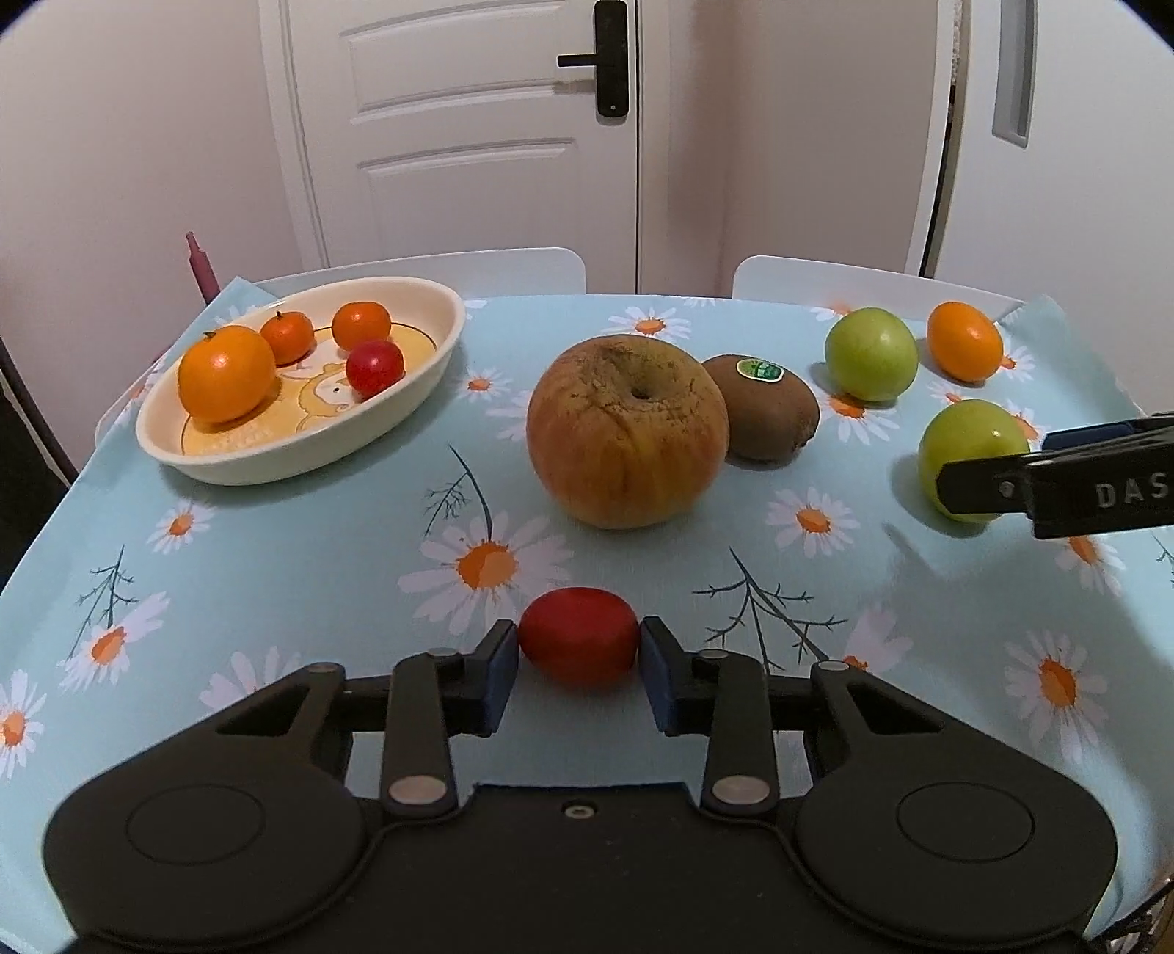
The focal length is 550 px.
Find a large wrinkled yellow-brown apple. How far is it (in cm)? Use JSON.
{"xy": [628, 430], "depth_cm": 16.6}
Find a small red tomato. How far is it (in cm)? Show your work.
Location: (580, 646)
Edges: (578, 587), (578, 690)
Apparent span = 690 − 587 = 103 px
True span ≈ 2.9 cm
Depth = focal length × true span / apparent span = 550 × 2.9 / 103 = 15.5 cm
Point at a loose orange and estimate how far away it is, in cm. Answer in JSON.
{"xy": [963, 342], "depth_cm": 27.6}
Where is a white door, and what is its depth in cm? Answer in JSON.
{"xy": [470, 133], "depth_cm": 96.0}
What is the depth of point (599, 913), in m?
0.043
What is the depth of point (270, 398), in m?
0.281
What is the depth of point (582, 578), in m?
0.193
